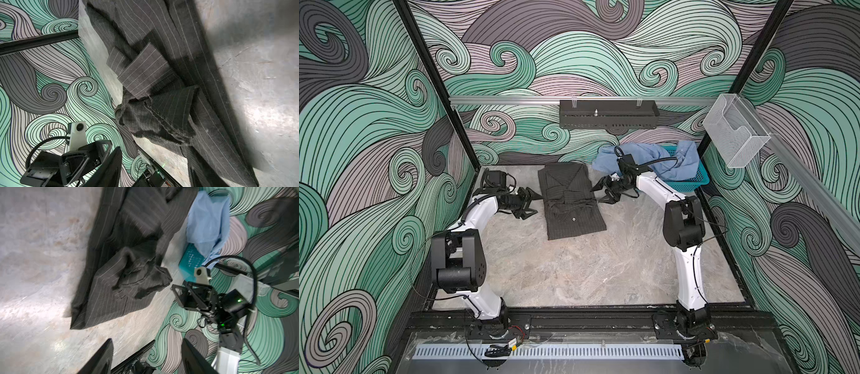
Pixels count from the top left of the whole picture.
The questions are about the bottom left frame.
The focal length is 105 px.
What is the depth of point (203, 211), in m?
0.378
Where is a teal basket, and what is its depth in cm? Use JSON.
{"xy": [191, 261], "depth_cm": 51.2}
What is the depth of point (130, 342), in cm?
46.3
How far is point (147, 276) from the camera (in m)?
0.174
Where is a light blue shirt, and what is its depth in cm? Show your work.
Location: (207, 219)
Endpoints: (186, 227), (229, 229)
Span in the image = √((229 − 186)² + (229 − 227)²) = 43 px
Real span ≈ 16.3 cm
Distance = focal length × real span ÷ span in the image = 105 × 16.3 ÷ 43 = 39.8 cm
